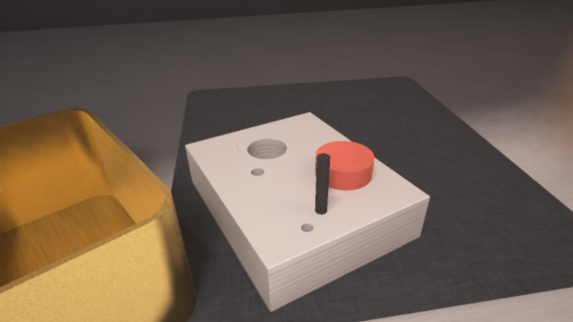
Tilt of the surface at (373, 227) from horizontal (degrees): 89 deg
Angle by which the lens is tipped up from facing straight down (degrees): 57 deg
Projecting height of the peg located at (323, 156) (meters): 0.039 metres
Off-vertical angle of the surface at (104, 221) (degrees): 90 deg
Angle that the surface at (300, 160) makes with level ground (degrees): 0 deg
